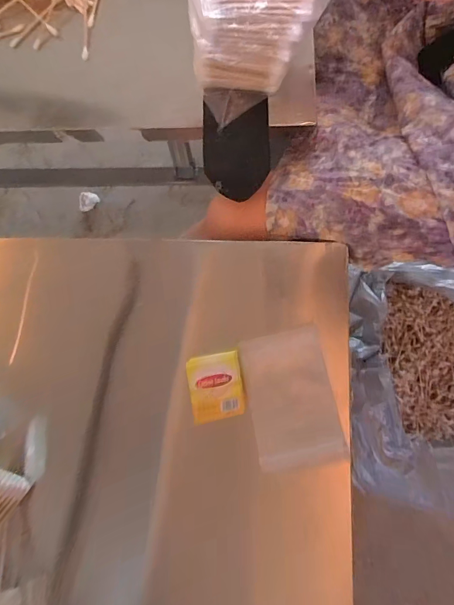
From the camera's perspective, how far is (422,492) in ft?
1.952

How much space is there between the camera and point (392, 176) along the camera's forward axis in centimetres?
27.5

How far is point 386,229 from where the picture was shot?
0.942ft

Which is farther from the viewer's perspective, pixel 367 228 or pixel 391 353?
pixel 391 353

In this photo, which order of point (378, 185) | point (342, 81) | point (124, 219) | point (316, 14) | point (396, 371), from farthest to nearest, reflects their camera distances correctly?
point (124, 219) → point (396, 371) → point (342, 81) → point (378, 185) → point (316, 14)

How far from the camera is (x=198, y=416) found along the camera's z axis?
31.7 cm

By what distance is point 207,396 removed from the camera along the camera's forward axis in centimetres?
31.5

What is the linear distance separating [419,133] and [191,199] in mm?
564

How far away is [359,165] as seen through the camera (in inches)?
11.43

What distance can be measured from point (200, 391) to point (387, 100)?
0.343 m

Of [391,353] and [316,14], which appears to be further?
[391,353]

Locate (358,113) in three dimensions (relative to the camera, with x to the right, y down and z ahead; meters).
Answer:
(0.139, -0.200, 0.335)

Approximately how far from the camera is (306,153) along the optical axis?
0.330 metres

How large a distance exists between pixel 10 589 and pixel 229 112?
418 mm

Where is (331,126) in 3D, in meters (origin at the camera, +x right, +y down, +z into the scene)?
(0.103, -0.173, 0.318)

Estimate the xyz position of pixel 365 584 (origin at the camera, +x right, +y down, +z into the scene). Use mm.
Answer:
(306, 574, 895)

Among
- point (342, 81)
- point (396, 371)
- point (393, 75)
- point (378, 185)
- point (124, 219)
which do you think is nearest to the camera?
point (378, 185)

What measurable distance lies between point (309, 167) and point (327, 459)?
0.250 meters

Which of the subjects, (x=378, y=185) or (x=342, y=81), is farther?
(x=342, y=81)

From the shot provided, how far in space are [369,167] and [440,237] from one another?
0.083 m

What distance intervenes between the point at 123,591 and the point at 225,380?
47.3 centimetres

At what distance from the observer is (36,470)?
0.370 m

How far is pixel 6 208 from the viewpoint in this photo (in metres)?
0.903
